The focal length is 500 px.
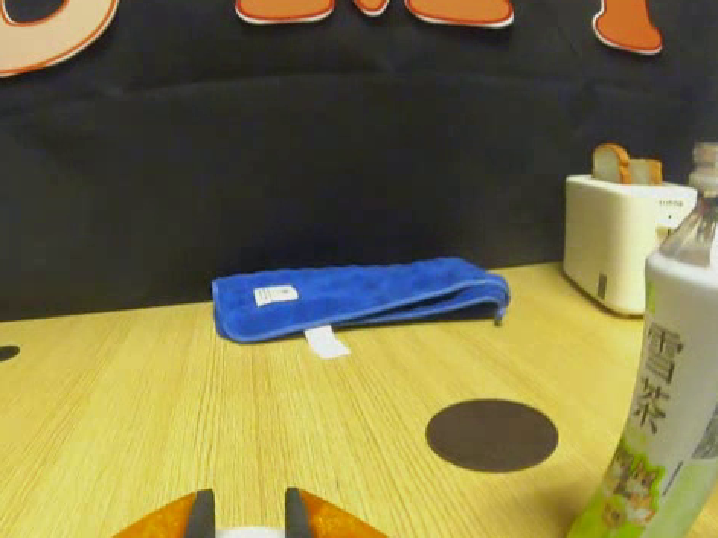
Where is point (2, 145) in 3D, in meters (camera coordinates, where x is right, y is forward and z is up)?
(-0.449, 0.490, 0.195)

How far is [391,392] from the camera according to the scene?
41.3cm

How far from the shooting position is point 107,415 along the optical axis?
14.53 inches

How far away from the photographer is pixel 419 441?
335 millimetres

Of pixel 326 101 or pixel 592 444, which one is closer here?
pixel 592 444

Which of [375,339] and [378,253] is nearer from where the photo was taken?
[375,339]

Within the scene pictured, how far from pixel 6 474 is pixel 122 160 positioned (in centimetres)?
45.0

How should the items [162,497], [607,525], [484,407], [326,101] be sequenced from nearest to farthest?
[607,525], [162,497], [484,407], [326,101]

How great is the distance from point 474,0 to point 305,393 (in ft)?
1.848

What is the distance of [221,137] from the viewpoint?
0.574m

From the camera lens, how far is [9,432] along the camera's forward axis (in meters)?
0.320

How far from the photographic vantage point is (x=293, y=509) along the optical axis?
0.124m

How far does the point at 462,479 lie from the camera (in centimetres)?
28.8

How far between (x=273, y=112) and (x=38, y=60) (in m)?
0.317

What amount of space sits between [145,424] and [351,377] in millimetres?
194

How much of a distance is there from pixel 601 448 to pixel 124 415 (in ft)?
1.284

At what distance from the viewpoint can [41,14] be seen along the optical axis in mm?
444

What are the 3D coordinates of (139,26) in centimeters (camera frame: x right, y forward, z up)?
(-24.9, 49.1, 34.9)

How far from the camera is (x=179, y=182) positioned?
1.920 ft

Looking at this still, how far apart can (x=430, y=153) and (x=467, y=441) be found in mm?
424

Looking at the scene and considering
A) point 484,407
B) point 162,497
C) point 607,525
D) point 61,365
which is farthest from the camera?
point 61,365

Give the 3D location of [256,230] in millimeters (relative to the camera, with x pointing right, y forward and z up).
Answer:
(-134, 634, 58)

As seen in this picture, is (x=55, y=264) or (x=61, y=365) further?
(x=55, y=264)
